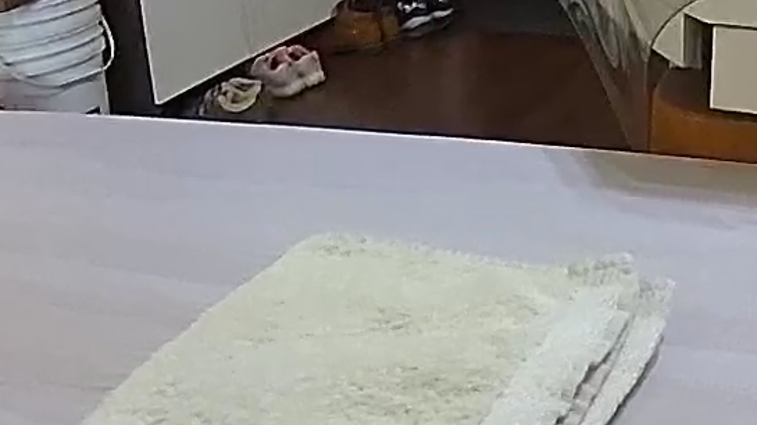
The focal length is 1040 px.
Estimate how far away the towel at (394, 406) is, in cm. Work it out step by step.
Real size ≈ 14.1 cm
Edge pixels: (121, 385), (606, 423)
Size in pixels = √((606 - 121)² + (423 - 385)²) = 486 px
Distance = focal length × real size / size in pixels = 1040 × 14.1 / 486 = 30.2 cm
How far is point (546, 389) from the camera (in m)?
0.28
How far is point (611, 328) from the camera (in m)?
0.31
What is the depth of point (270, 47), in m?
2.59
